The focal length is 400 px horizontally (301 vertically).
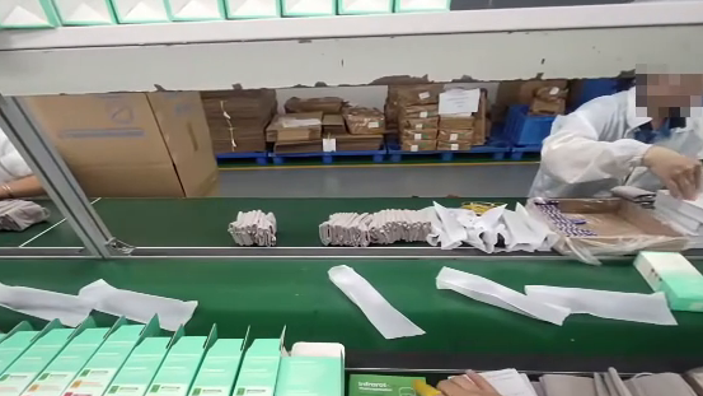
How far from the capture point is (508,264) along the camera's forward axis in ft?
2.595

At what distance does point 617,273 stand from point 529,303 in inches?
9.73

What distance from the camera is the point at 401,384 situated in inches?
18.51

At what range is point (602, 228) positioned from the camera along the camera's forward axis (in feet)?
3.113

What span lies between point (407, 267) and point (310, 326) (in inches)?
9.55

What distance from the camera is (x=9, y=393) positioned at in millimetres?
340

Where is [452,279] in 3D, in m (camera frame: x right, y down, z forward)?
(0.179, 0.189, 0.679)

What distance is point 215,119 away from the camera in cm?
329.3

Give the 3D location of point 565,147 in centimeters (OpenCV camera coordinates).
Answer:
(49.8, -14.6, 100.0)

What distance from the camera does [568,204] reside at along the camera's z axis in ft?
3.364

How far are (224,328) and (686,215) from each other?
95.8cm

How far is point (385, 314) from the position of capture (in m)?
0.587

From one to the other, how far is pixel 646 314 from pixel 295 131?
9.838 ft

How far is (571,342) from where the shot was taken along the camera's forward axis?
0.576 metres

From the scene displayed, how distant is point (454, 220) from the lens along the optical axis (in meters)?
0.879

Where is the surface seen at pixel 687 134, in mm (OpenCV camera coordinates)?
(885, -208, 1150)

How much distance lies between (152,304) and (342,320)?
1.078 ft
